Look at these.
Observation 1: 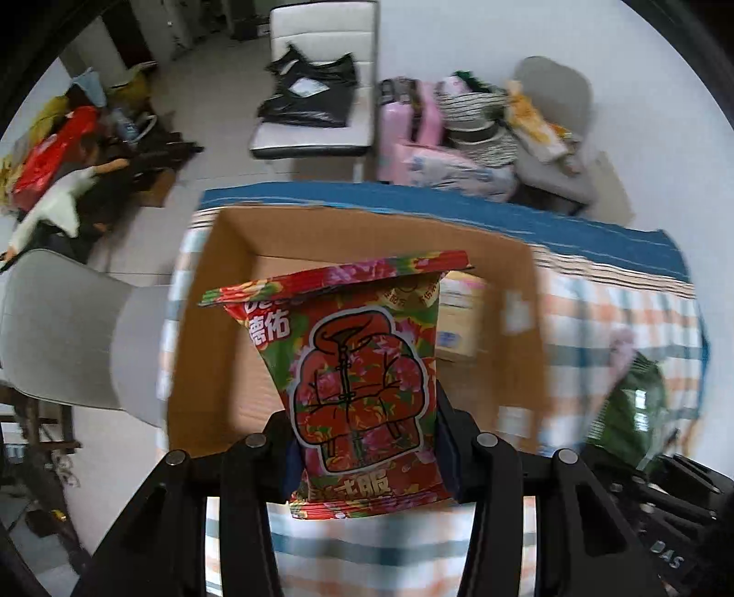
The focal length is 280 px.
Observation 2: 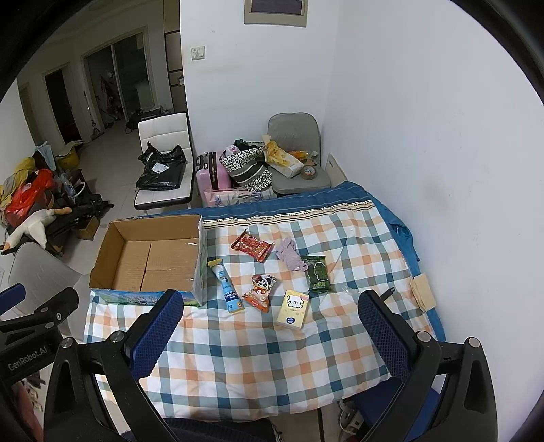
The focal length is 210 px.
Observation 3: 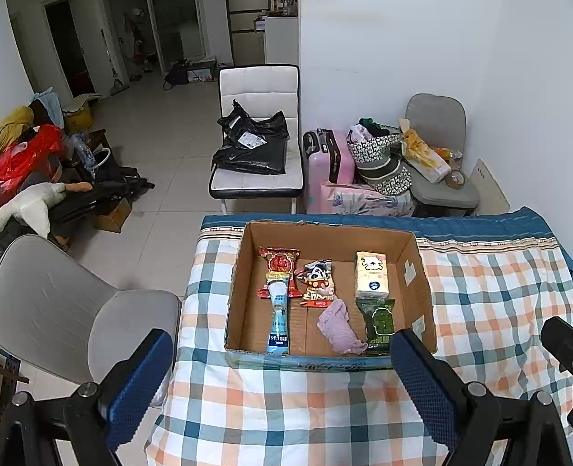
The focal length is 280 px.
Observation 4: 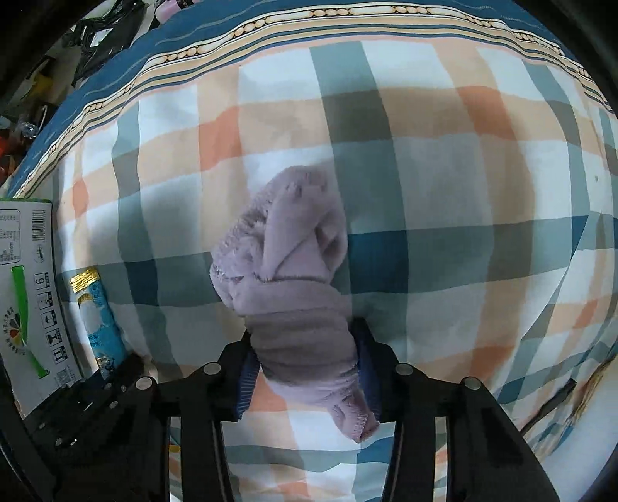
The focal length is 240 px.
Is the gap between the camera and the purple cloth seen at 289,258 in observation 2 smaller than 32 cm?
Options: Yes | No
No
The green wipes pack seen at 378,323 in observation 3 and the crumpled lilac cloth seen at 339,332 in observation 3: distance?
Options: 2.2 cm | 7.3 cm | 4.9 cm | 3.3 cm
7.3 cm
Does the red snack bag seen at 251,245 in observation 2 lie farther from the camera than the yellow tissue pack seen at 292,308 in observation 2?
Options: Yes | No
Yes
